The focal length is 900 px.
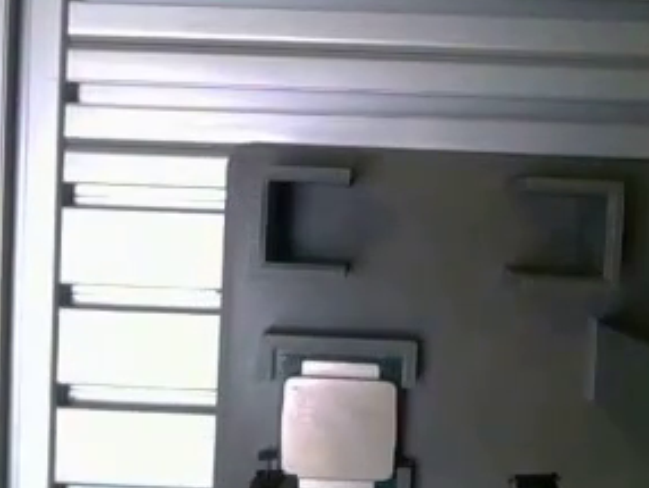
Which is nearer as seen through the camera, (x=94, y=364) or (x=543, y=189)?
(x=543, y=189)

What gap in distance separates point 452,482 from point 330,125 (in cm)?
14.5

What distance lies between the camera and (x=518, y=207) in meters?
0.341

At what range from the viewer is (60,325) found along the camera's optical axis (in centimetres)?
35.6

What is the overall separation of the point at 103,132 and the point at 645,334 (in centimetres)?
22.3

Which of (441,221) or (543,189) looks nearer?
(543,189)

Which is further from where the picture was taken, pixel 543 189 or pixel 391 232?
pixel 391 232

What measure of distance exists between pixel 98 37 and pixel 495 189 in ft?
0.541

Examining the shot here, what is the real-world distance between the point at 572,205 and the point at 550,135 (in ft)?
0.094

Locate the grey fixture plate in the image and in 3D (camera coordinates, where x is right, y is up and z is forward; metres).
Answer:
(516, 364), at (0.074, -0.046, 0.343)

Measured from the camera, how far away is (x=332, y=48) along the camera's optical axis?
13.67 inches

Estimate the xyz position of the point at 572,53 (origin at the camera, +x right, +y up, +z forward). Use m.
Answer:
(0.096, 0.074, 0.344)

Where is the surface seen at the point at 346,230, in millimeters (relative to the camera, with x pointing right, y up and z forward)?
(8, 5, 343)

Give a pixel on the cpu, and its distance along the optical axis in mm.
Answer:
(339, 432), 331 mm

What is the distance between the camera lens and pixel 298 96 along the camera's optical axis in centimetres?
34.8

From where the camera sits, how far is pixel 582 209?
1.108 ft

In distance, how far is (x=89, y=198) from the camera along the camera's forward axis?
35.4cm

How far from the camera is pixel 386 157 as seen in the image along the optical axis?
1.124 ft

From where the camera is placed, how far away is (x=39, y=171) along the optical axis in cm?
35.1
